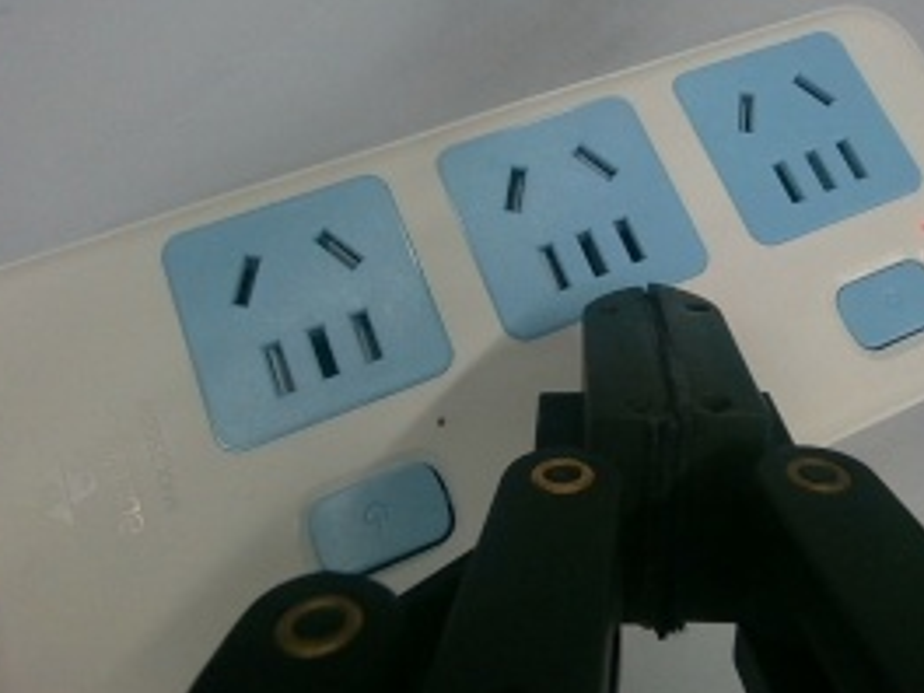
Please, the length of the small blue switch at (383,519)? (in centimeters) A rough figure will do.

about 2 cm

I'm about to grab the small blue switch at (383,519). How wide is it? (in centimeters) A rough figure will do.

about 1 cm

